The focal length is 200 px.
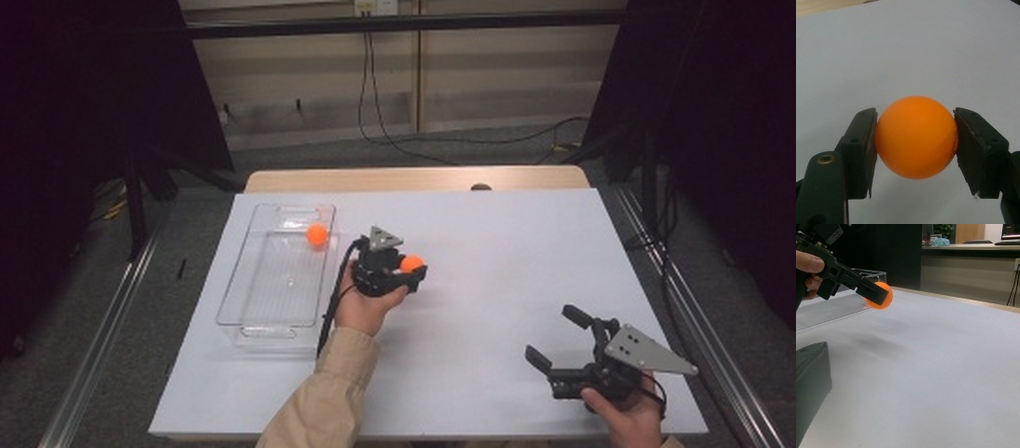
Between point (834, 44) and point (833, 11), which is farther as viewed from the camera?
point (833, 11)

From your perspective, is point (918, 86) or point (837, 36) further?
point (837, 36)

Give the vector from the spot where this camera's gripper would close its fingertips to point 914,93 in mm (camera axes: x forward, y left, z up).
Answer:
(107, -3, 27)

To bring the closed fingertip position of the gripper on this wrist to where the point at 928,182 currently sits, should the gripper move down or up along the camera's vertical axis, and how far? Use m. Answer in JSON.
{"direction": "down", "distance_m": 0.050}

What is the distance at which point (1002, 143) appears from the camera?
70 mm

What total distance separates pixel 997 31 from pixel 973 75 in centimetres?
13.0

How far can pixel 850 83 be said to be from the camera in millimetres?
213

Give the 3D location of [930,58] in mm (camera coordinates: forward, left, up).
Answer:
(262, -28, 69)

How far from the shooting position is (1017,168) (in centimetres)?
6.4

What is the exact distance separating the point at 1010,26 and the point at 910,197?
0.334 m

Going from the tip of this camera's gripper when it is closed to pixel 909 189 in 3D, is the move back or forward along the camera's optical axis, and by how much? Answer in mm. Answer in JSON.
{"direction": "forward", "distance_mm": 46}

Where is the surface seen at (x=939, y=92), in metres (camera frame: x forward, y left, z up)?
(0.229, -0.034, 0.021)

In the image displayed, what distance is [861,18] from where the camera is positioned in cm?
28.8

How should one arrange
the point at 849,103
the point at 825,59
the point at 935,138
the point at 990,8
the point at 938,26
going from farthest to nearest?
the point at 990,8 → the point at 938,26 → the point at 825,59 → the point at 849,103 → the point at 935,138

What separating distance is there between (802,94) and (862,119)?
13.2 cm

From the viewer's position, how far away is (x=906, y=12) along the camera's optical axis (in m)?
0.319

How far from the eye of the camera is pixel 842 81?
0.212 m

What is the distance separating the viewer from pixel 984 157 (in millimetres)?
70

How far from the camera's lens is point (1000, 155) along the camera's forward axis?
70mm

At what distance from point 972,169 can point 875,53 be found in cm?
20.4

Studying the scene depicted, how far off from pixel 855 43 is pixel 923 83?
0.102 metres

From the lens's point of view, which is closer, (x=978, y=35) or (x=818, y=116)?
(x=818, y=116)

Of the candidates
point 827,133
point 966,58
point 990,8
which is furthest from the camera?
point 990,8

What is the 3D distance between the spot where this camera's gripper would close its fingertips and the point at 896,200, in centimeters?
7.2

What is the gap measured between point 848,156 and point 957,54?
24.4 cm

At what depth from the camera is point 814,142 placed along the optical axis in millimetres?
167

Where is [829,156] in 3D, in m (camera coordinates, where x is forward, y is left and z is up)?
(0.069, 0.028, -0.016)
